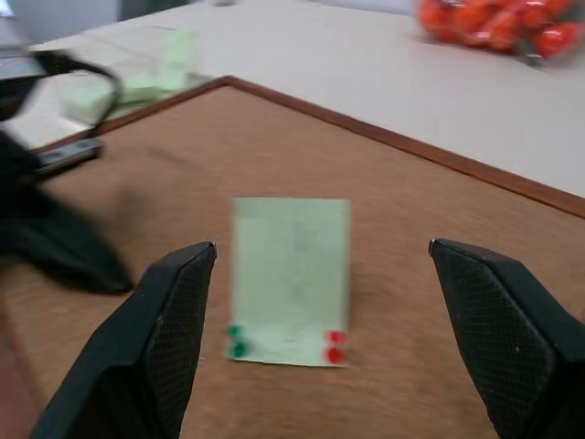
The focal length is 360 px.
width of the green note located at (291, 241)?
roughly 51 mm
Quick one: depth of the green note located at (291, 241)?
Depth: 157 mm.
